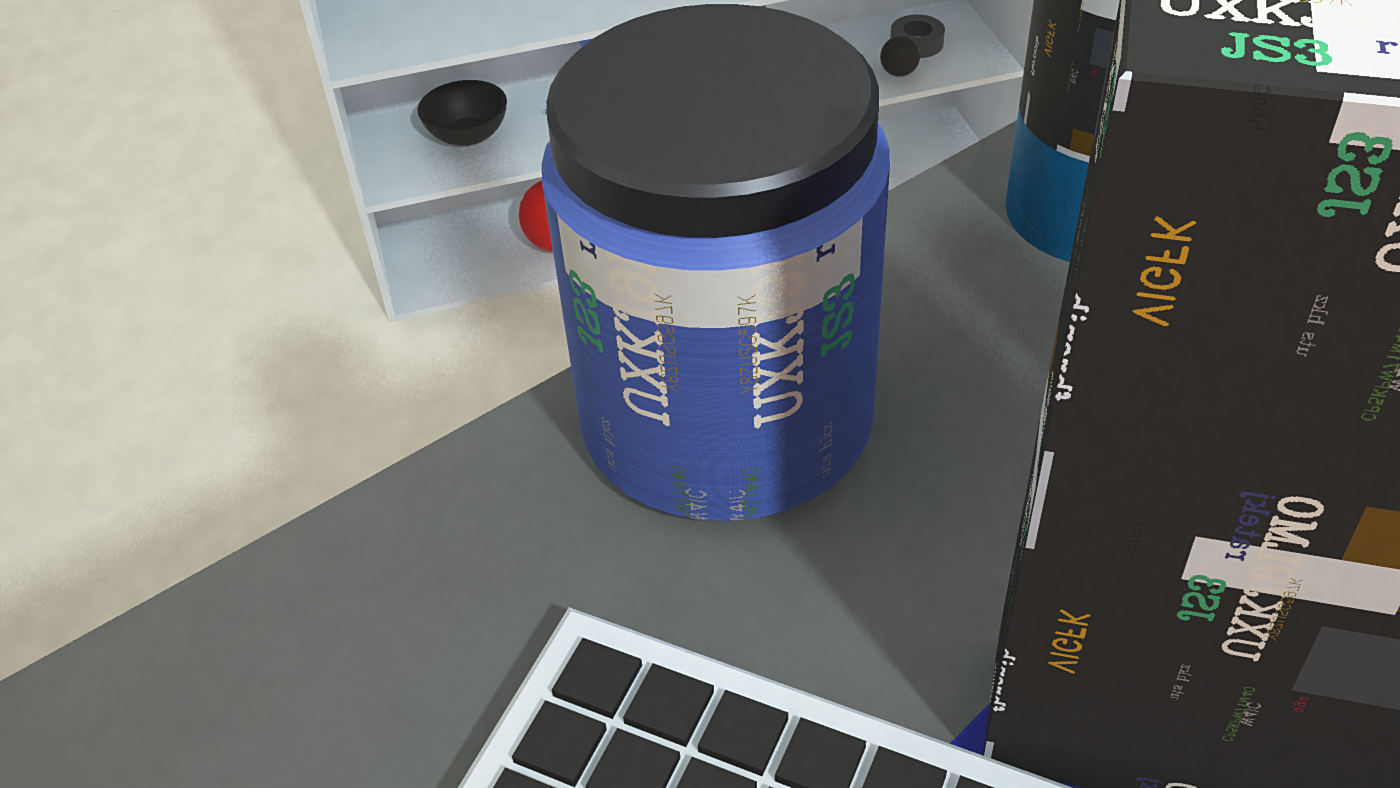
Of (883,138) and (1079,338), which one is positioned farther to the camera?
(883,138)

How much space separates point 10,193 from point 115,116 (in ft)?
0.579

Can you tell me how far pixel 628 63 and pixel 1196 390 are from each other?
0.167 metres

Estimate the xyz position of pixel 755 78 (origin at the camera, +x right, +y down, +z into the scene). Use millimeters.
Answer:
(13, -75, 331)

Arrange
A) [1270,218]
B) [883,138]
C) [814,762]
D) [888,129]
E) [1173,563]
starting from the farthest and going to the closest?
[888,129] > [883,138] > [814,762] > [1173,563] > [1270,218]

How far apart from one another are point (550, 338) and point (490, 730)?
1.143 meters

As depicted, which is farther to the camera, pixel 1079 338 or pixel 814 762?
pixel 814 762

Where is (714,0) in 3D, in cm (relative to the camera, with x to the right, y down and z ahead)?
(1.4, -38.2, 135.6)

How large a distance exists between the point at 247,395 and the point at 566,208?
118.8 cm

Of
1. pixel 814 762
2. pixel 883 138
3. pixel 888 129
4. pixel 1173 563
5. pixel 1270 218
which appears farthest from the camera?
pixel 888 129

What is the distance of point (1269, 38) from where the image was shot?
0.197 meters

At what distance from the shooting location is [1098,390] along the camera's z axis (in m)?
0.235

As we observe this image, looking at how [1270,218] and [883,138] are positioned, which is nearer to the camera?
[1270,218]

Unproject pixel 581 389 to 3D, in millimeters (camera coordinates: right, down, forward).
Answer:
(-32, -1, 376)

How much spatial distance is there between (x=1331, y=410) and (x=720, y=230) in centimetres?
13.5

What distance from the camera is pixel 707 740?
12.57 inches

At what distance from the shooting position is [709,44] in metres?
0.342

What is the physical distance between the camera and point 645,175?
30.7 centimetres

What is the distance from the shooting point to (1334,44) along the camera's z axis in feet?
0.641

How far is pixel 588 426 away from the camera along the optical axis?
1.262 feet

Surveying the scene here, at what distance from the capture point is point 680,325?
32.7 centimetres

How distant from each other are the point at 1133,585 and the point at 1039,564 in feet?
0.059

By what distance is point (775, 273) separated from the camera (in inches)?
12.50
